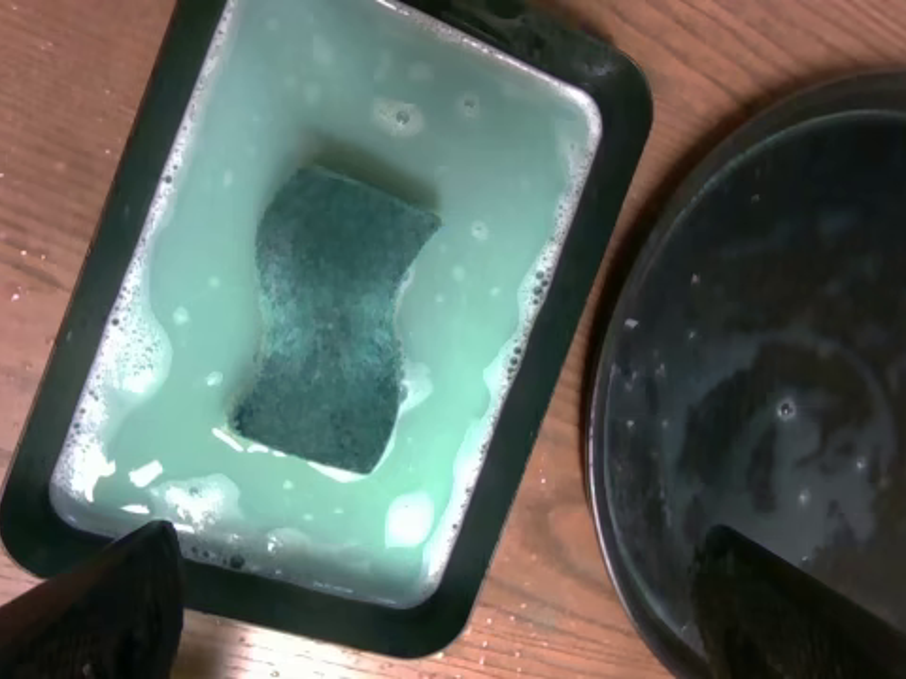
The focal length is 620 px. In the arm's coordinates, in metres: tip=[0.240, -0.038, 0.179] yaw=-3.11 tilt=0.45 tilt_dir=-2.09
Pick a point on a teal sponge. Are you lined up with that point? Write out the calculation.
Teal sponge: at (331, 321)
Where the gripper would land: (335, 392)
Offset right in the picture ≈ -0.002 m
Offset up in the picture ≈ 0.030 m
Picture right, in the arm's axes = (cos(yaw), sin(yaw)) = (cos(-3.11), sin(-3.11)) = (-1.000, -0.032)
Picture up, in the arm's axes = (-sin(yaw), cos(yaw)) = (0.032, -1.000)
Move = offset right · picture right + offset up · picture up = -0.002 · (-1.000, -0.032) + 0.030 · (0.032, -1.000) = (0.003, -0.030) m
Target = tip + move = (0.240, -0.038) + (0.003, -0.030) = (0.243, -0.068) m
Distance to move = √(0.003² + (-0.030)²) = 0.030 m
Lined up (within 0.02 m)? 0.030 ≥ 0.02, so no
